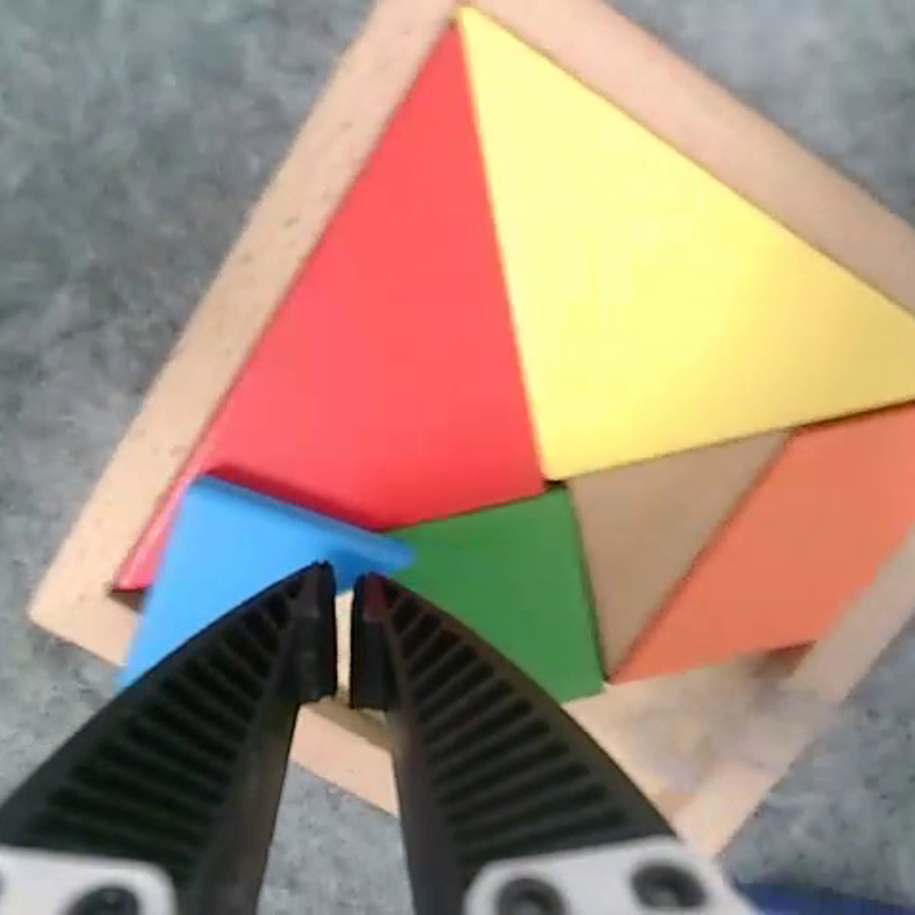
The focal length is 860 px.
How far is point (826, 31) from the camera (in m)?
0.128
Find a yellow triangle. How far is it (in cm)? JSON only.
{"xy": [681, 323], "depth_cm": 12.8}
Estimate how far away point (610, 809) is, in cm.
8.5
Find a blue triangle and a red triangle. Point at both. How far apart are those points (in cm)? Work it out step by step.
Blue triangle: at (237, 542), depth ≈ 13.1 cm
Red triangle: at (376, 408), depth ≈ 13.0 cm
Offset across the image ≈ 2.9 cm
Depth offset = 13.1 - 13.0 = 0.1 cm
Straight-line distance = sqrt(offset across the image^2 + depth offset^2) = sqrt(2.9^2 + 0.1^2) = 2.9 cm
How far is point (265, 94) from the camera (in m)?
0.126
